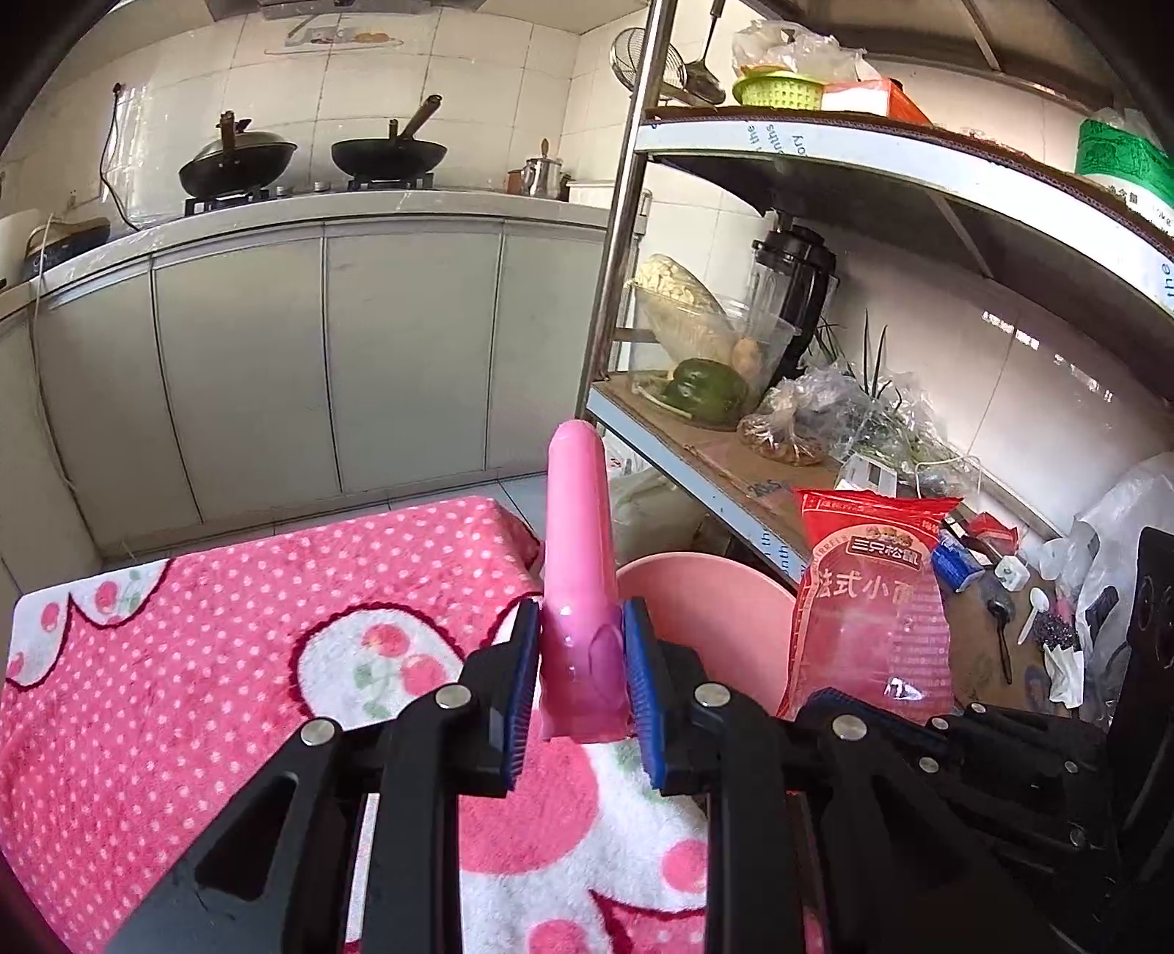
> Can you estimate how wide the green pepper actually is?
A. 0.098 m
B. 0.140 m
A
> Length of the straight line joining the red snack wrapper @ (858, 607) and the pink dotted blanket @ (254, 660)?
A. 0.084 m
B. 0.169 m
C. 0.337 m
C
